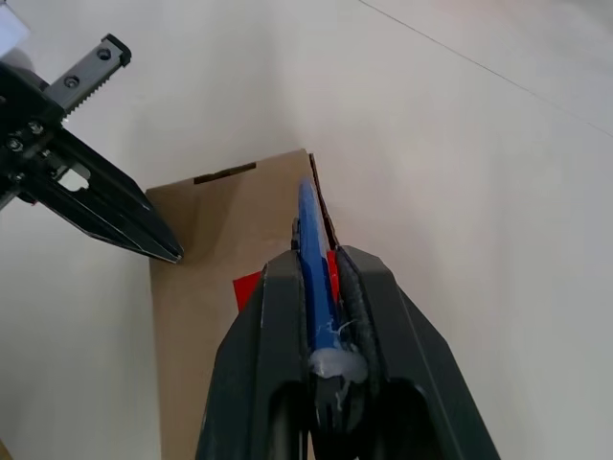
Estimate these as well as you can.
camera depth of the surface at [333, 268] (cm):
8
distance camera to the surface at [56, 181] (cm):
16
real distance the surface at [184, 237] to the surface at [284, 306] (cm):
12
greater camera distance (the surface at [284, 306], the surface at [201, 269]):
surface at [201, 269]
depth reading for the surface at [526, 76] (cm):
28
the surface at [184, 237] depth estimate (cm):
18
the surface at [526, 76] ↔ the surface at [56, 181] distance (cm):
31
